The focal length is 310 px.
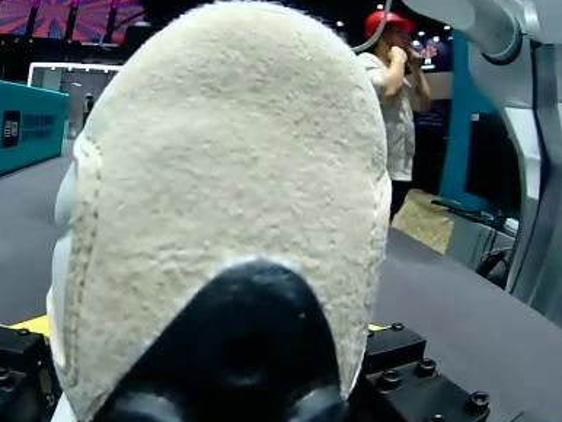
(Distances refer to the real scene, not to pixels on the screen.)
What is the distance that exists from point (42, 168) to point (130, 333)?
51.3 centimetres

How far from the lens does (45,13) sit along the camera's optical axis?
124.11 inches

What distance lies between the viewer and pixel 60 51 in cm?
351.9

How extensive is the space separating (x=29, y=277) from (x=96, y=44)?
533.6 centimetres

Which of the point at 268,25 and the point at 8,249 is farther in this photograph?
the point at 8,249

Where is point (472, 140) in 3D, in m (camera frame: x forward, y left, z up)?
(1.230, -0.930, 0.312)

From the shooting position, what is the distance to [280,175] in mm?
52

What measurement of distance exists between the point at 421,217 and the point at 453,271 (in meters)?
1.935

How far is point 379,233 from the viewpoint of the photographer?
0.191ft

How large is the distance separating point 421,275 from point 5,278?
0.345 meters

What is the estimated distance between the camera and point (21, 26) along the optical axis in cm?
299.4

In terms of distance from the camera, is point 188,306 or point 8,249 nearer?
point 188,306

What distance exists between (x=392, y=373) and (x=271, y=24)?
0.282 ft

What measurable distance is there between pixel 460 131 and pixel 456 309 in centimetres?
247.8

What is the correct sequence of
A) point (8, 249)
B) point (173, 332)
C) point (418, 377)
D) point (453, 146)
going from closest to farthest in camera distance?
point (173, 332) → point (418, 377) → point (8, 249) → point (453, 146)

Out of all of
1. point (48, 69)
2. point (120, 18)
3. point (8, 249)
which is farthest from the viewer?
point (120, 18)

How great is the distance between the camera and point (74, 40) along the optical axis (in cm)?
359.1

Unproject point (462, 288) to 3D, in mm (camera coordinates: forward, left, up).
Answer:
(272, -192, -78)

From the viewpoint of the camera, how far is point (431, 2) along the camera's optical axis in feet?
1.213

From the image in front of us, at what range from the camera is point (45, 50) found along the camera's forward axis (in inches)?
132.82

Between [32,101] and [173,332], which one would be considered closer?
[173,332]

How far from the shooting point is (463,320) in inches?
8.06

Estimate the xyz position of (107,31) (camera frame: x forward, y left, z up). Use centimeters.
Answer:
(382.5, 268.6, 300.1)
